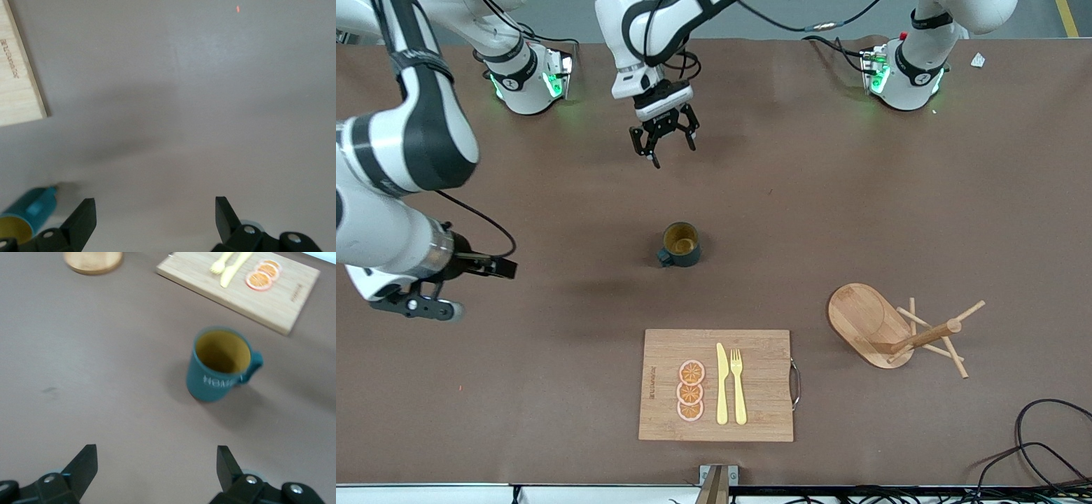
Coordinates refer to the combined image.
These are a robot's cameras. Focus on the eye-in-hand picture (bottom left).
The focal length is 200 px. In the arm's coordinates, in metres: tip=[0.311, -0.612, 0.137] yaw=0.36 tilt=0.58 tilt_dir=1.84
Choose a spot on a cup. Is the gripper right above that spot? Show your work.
Cup: at (220, 365)
Spot straight below the gripper: (158, 470)
Offset right in the image: about 0.103 m
Offset up in the image: about 0.161 m
Image right, in the arm's axes = (cos(yaw), sin(yaw)) = (cos(0.36), sin(0.36)) = (0.936, 0.352)
Image up, in the arm's axes = (-sin(yaw), cos(yaw)) = (-0.352, 0.936)
Move = offset right * image right + offset up * image up = 0.103 * (0.936, 0.352) + 0.161 * (-0.352, 0.936) = (0.040, 0.187) m
Goal = tip + move = (0.311, -0.612) + (0.040, 0.187) = (0.351, -0.425) m
Distance to move = sqrt(0.040^2 + 0.187^2) = 0.191 m
Lined up (within 0.02 m)? 0.191 >= 0.02, so no
